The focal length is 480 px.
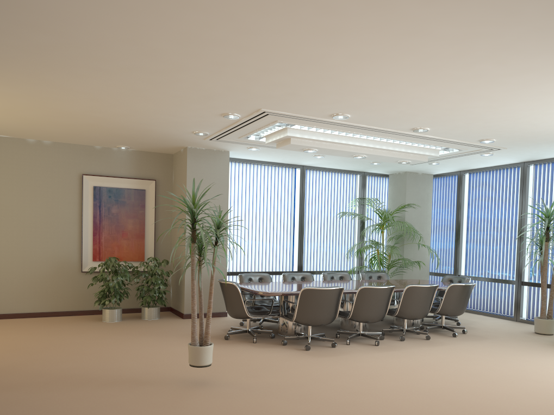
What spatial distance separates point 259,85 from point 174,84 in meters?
0.87

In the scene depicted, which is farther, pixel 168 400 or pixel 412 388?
pixel 412 388

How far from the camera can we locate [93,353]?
5761mm

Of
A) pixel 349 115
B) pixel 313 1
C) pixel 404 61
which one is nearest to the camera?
pixel 313 1

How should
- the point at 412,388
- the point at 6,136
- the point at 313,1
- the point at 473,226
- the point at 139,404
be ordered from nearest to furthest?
the point at 313,1 → the point at 139,404 → the point at 412,388 → the point at 6,136 → the point at 473,226

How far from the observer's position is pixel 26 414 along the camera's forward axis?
3735mm

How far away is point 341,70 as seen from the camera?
4.58 meters

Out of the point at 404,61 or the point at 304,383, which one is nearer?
the point at 404,61

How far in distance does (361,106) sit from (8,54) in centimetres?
361

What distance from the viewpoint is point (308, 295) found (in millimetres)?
6178

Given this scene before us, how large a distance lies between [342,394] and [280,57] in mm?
3134

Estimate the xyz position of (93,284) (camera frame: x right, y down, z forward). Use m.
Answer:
(-3.14, 1.32, 8.13)

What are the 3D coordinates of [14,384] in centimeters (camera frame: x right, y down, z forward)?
(-254, 171, 449)

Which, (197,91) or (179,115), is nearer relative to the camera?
(197,91)

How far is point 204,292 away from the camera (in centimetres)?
855

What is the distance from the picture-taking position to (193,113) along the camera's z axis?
247 inches

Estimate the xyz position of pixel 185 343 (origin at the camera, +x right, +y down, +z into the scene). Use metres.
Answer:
(-1.25, 1.87, 6.43)

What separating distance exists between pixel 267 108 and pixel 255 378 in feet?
10.4

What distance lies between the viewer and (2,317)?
7881mm

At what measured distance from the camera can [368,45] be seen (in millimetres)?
3997

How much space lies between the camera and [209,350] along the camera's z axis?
4.60 metres

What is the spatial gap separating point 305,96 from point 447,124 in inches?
86.5

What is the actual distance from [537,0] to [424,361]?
13.5 ft
